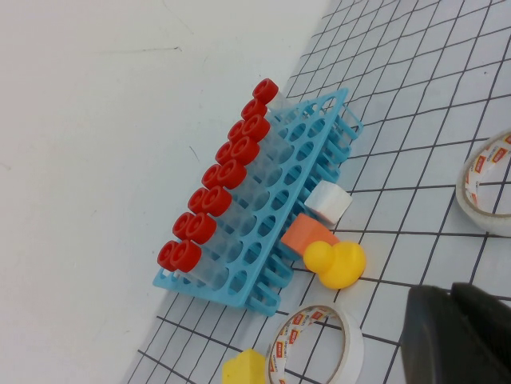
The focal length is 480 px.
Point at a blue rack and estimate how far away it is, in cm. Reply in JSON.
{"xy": [313, 126], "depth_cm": 54.6}
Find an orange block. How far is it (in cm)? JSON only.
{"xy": [306, 231], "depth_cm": 45.8}
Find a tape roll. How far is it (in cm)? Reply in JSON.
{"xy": [346, 372], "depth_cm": 36.0}
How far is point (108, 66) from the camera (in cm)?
63.5
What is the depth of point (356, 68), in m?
0.669
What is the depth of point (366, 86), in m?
0.619
